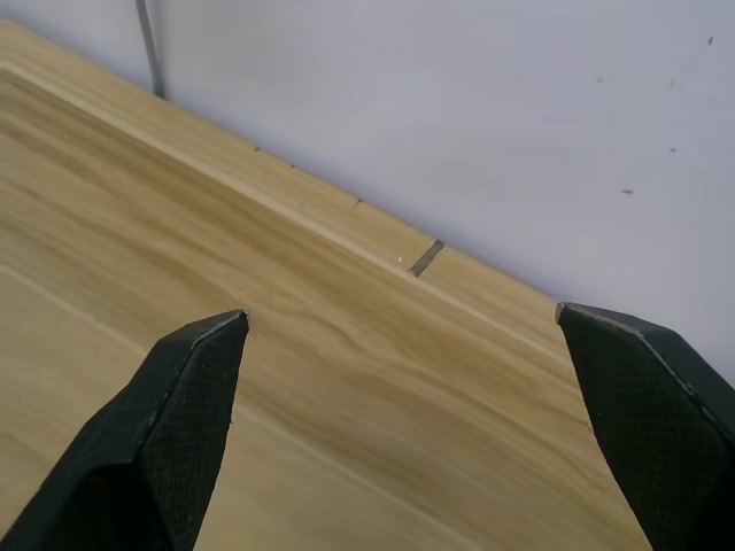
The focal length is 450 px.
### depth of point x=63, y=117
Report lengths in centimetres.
Depth: 33.4 centimetres.

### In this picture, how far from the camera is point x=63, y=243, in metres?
0.270 metres.

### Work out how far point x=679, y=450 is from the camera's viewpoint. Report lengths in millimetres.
Depth: 64 millimetres.

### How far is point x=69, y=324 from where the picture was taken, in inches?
Roughly 9.5 inches.

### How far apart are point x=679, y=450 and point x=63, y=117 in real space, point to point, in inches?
approx 16.3 inches

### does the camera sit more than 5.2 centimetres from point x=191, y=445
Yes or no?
Yes

